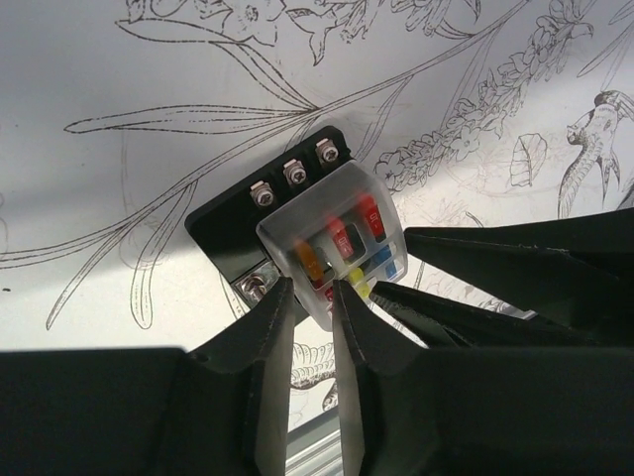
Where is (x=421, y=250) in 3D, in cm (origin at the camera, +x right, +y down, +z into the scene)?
(4.5, 0.5, 16.6)

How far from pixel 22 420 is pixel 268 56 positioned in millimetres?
123

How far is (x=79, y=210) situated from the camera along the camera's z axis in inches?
4.81

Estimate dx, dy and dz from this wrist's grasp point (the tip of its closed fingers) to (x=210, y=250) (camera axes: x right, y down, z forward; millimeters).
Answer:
(-35, -14, 0)

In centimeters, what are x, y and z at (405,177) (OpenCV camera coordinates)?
(4.4, -3.1, 19.2)

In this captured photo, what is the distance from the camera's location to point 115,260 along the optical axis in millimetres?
137

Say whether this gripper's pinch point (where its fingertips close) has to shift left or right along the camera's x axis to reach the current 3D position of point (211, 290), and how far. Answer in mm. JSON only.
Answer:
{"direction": "left", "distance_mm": 39}

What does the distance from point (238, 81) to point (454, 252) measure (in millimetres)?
102

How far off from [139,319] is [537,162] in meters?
0.249

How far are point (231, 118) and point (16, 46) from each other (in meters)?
0.059

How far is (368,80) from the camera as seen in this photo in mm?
153

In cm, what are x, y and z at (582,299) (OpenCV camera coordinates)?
(9.2, 2.1, 13.4)

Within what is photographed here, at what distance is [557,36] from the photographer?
19.8 centimetres

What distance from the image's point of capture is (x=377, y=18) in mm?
142

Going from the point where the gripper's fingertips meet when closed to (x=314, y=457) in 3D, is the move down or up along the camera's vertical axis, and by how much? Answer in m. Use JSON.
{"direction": "down", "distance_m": 0.151}

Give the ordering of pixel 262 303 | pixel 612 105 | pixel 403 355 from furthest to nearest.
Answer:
1. pixel 612 105
2. pixel 262 303
3. pixel 403 355

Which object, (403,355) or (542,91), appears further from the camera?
(542,91)

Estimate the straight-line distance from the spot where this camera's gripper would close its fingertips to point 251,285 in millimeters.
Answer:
27

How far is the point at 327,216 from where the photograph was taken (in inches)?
5.65

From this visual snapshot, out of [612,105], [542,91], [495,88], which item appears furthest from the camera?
[612,105]

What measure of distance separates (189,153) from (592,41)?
23.0cm

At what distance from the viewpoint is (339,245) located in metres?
0.148

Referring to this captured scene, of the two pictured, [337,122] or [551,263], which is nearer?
[551,263]

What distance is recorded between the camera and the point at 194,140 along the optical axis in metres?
0.130

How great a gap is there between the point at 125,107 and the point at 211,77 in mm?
28

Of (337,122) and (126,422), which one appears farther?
(337,122)

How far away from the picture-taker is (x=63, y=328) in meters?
0.140
